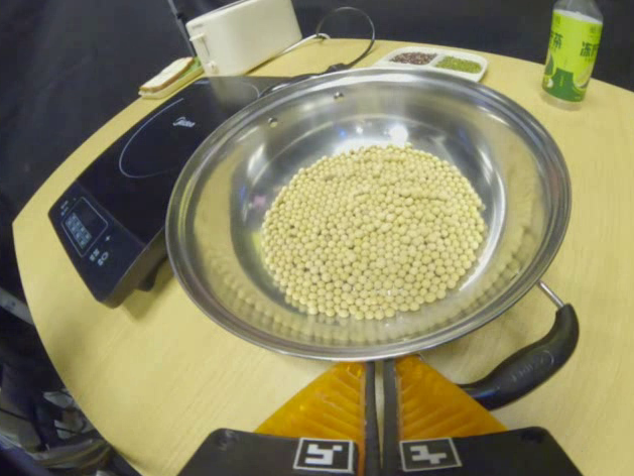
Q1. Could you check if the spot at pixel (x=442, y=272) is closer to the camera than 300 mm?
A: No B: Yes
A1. B

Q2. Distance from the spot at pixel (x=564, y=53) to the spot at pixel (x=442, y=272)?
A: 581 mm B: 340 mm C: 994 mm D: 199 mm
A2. B

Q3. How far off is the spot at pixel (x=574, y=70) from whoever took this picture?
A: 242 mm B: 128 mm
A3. A

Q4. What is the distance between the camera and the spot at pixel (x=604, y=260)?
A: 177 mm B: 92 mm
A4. A

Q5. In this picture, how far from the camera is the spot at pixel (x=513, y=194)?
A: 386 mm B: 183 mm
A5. B

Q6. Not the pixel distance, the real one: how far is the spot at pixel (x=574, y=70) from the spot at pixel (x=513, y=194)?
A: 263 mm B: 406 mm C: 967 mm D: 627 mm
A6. A

